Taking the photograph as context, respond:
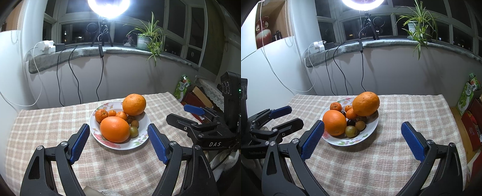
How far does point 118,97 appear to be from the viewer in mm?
630

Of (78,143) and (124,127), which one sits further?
(124,127)

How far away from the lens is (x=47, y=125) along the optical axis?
0.777ft

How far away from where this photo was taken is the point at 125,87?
603 mm

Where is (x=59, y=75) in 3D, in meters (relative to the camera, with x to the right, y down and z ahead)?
(-0.313, -0.130, 0.408)

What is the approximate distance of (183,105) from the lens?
2.305ft

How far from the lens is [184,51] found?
140.2 cm

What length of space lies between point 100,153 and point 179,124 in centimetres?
19.2

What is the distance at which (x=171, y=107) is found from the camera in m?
0.385

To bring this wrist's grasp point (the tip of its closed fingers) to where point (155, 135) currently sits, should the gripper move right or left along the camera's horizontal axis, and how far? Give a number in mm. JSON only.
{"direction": "right", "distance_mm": 37}

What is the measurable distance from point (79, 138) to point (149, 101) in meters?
0.374

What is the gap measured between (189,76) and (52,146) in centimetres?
121.2

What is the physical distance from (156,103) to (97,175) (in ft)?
1.188

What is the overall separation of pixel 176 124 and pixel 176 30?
1974mm

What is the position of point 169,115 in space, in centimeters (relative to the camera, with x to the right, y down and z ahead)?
(8.0, 2.4, 12.7)

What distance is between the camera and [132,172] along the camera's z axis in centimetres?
16.6

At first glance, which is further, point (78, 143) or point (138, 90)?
point (138, 90)

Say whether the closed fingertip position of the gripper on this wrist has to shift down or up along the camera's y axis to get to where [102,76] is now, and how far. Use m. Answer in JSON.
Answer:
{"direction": "up", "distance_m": 0.170}

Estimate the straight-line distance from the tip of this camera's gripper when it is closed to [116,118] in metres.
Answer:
0.092

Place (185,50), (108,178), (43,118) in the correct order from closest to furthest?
(108,178) < (43,118) < (185,50)

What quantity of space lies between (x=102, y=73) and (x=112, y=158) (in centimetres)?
42.3

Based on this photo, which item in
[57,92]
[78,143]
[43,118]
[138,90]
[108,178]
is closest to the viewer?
[78,143]

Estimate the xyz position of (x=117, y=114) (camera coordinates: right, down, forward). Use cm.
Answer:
(-0.4, 4.2, 27.9)

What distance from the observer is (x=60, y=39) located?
786mm

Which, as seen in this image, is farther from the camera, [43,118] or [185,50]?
[185,50]

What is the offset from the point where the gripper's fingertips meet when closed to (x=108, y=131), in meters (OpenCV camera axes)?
(-0.024, 0.036, 0.071)

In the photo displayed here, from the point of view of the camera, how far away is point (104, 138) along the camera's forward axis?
0.219 meters
